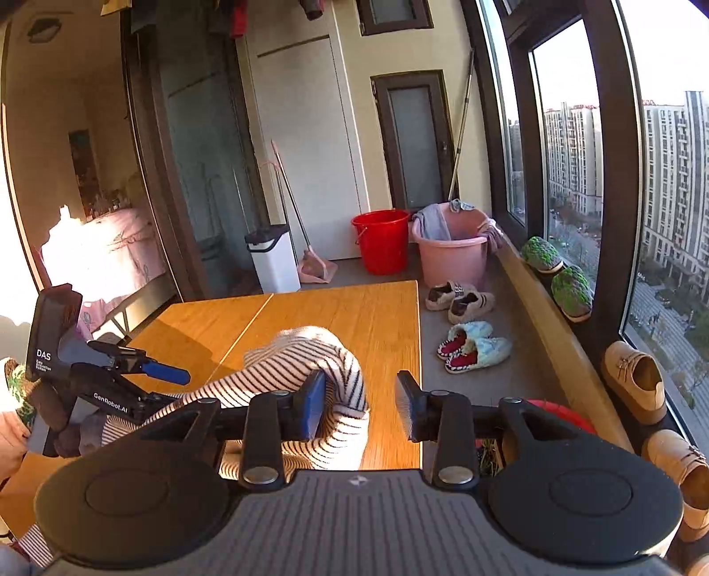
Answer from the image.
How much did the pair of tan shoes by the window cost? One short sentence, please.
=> I can't tell the price of the shoes from a photo.
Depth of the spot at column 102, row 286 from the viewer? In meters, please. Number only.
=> 1.39
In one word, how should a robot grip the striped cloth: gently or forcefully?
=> Gently
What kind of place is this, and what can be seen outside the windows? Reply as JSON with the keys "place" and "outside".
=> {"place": "enclosed balcony", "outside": "high-rise buildings"}
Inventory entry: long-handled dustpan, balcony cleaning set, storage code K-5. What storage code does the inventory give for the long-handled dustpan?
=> Storage code K-5
